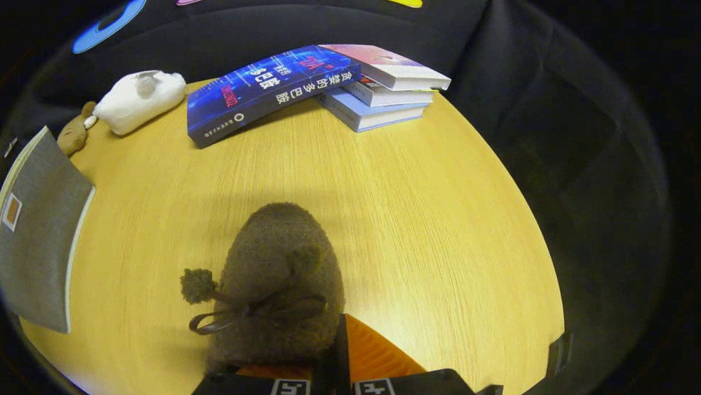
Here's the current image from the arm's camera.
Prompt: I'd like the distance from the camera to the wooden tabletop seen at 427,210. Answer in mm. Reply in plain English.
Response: The camera sees the wooden tabletop seen at 427,210 at a depth of 262 mm.

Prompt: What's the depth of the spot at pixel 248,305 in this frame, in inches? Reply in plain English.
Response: The range from the camera to the spot at pixel 248,305 is 4.1 in.

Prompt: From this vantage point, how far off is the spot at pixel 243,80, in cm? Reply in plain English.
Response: The range from the camera to the spot at pixel 243,80 is 30.5 cm.

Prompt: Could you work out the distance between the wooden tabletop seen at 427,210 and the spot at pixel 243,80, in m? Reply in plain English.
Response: The 3D distance between the wooden tabletop seen at 427,210 and the spot at pixel 243,80 comes to 0.350 m.

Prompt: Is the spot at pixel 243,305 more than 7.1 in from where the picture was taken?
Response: no

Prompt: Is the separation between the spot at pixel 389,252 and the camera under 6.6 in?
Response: no

